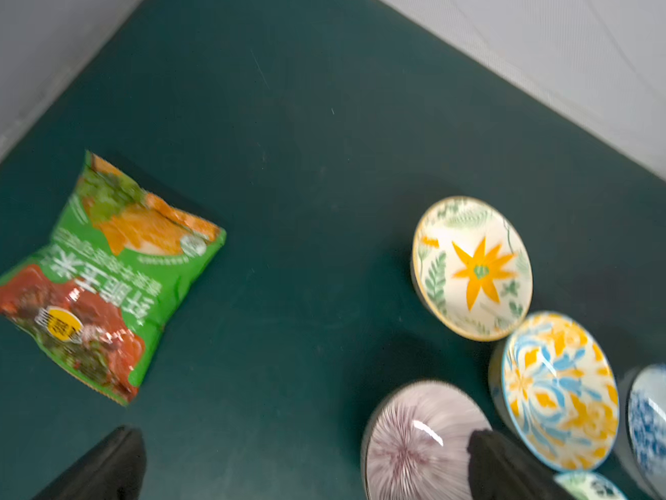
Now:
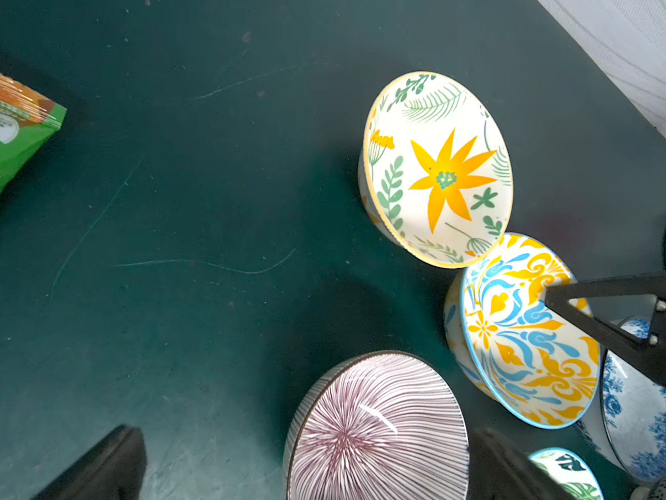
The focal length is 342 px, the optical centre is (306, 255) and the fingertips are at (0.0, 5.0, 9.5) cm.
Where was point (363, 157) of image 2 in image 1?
[413, 252]
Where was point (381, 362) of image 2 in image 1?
[427, 390]
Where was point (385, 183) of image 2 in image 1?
[431, 272]
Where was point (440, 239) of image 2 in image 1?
[475, 316]
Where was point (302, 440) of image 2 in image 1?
[372, 448]
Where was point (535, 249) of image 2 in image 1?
[557, 319]
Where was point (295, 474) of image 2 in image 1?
[368, 474]
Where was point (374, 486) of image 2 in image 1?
[428, 490]
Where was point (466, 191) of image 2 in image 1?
[497, 281]
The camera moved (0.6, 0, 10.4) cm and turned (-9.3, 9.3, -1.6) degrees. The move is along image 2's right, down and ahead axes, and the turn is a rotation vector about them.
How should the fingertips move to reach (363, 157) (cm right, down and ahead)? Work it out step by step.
Match in image 1: (413, 252)
Lens distortion: small, but non-square pixels can throw off triangulation
Depth ≈ 20.4 cm
Right of the camera ≈ 3.4 cm
Down from the camera ≈ -5.5 cm
From the fingertips = (right, down, depth) - fingertips = (3.4, -5.5, 20.4) - (0.0, 5.0, 9.5) = (3.4, -10.5, 10.9) cm
Is that point where the fingertips would close? no
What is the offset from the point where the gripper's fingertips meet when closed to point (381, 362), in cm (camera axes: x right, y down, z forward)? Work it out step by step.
Match in image 1: (427, 390)
Lens distortion: small, but non-square pixels can throw off triangulation
Depth ≈ 19.3 cm
Right of the camera ≈ 4.3 cm
Down from the camera ≈ 5.6 cm
From the fingertips = (right, down, depth) - fingertips = (4.3, 5.6, 19.3) - (0.0, 5.0, 9.5) = (4.3, 0.6, 9.8) cm
Is that point where the fingertips would close? no
